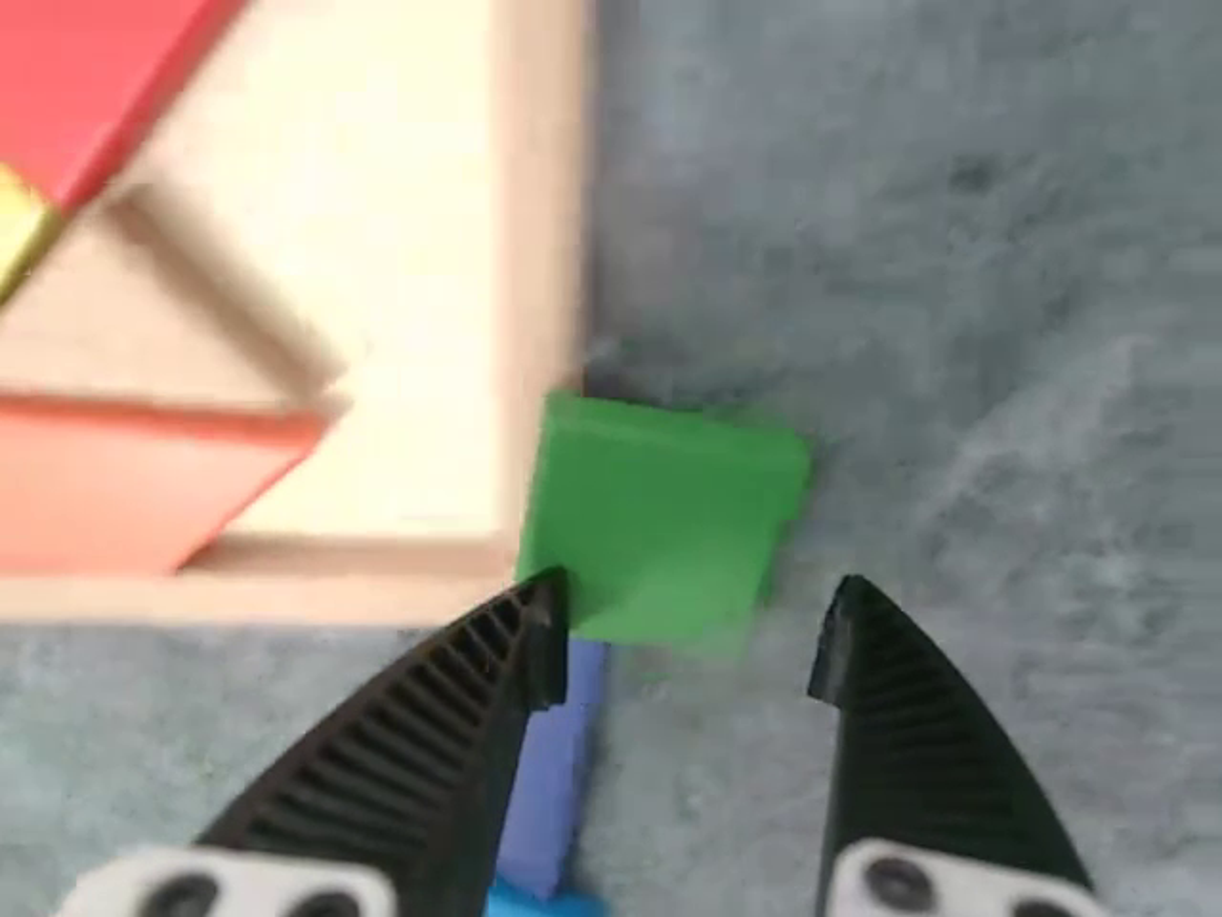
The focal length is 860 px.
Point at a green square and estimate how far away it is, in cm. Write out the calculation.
Location: (663, 507)
Opposite edges: (530, 506), (774, 549)
Size in the image = √((774 - 530)² + (549 - 506)²) = 248 px
True size ≈ 3.6 cm
Depth = focal length · true size / size in the image = 860 · 3.6 / 248 = 12.5 cm
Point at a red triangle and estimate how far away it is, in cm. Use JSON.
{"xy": [111, 488], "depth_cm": 12.9}
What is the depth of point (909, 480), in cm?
13.0
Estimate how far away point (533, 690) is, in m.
0.115
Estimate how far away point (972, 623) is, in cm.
14.2
